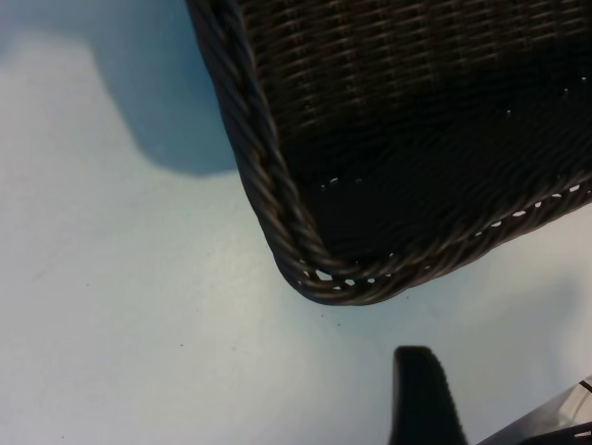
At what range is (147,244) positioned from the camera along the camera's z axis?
25.7 centimetres

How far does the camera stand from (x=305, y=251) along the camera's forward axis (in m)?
0.179

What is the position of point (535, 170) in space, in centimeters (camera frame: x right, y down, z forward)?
(10.2, -2.2, 22.6)

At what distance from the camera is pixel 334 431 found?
1.076 ft

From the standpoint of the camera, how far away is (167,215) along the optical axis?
25.7 centimetres

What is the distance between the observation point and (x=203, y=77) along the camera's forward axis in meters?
0.245

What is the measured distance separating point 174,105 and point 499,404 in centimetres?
28.7

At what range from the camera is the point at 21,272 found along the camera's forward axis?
23.8cm

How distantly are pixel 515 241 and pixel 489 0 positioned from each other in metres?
0.144

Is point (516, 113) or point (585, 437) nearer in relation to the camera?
point (516, 113)

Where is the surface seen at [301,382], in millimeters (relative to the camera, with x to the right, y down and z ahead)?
(3, 93, 312)

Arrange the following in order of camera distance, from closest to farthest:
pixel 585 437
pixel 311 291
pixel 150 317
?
1. pixel 311 291
2. pixel 150 317
3. pixel 585 437

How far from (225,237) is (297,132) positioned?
0.215ft

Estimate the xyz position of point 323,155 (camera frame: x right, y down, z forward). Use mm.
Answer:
(14, -33, 259)

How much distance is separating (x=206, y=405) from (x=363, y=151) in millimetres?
161

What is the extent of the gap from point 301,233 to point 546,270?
0.769 ft

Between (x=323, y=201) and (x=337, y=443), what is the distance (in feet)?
0.551

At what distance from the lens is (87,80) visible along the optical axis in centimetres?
22.7

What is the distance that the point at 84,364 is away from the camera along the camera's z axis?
10.26 inches

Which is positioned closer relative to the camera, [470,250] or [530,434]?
[470,250]

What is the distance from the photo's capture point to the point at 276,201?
17.2 cm

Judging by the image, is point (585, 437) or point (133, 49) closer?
point (133, 49)

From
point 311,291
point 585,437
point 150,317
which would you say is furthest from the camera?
point 585,437
